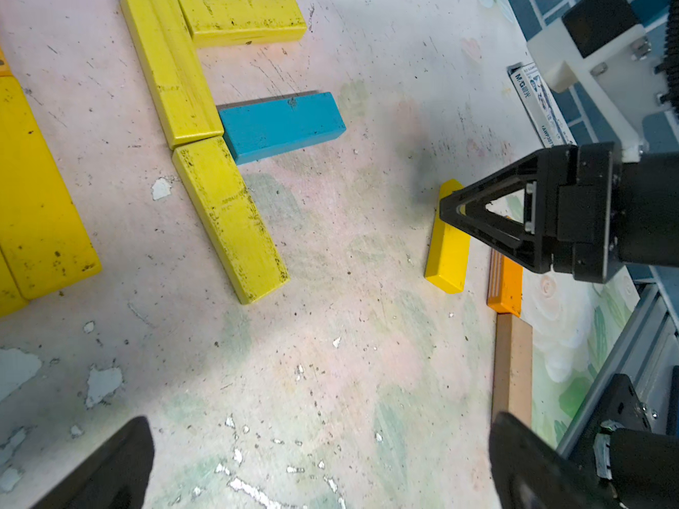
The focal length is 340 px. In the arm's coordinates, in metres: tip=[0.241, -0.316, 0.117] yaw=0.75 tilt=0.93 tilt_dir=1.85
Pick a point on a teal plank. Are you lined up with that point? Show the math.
Teal plank: at (282, 125)
Spot straight below the gripper: (215, 385)
Error right in the picture ~ 0.024 m
Error up in the picture ~ 0.144 m
Picture right, in the arm's axes = (cos(yaw), sin(yaw)) = (cos(0.75), sin(0.75)) = (0.732, 0.682)
Picture up, in the arm's axes = (-sin(yaw), cos(yaw)) = (-0.682, 0.732)
Move = error right * picture right + error up * picture up = 0.024 * (0.732, 0.682) + 0.144 * (-0.682, 0.732) = (-0.081, 0.122) m
New position = tip + move = (0.241, -0.316) + (-0.081, 0.122) = (0.160, -0.194) m
Length of the move = sqrt((-0.081)**2 + 0.122**2) = 0.146 m
Lined up (within 0.02 m)? 0.146 >= 0.02, so no
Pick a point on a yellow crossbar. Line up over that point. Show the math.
Yellow crossbar: at (241, 15)
Spot straight below the gripper: (215, 385)
Error right in the picture ~ -0.009 m, after correcting for the viewing angle (in raw pixels, the point is right of the landing spot)
Error up in the picture ~ 0.212 m
Picture right, in the arm's axes = (cos(yaw), sin(yaw)) = (cos(0.75), sin(0.75)) = (0.732, 0.682)
Picture up, in the arm's axes = (-sin(yaw), cos(yaw)) = (-0.682, 0.732)
Move = error right * picture right + error up * picture up = -0.009 * (0.732, 0.682) + 0.212 * (-0.682, 0.732) = (-0.151, 0.149) m
New position = tip + move = (0.241, -0.316) + (-0.151, 0.149) = (0.090, -0.167) m
Length of the move = sqrt((-0.151)**2 + 0.149**2) = 0.212 m
Already lined up (within 0.02 m)? 0.212 >= 0.02, so no
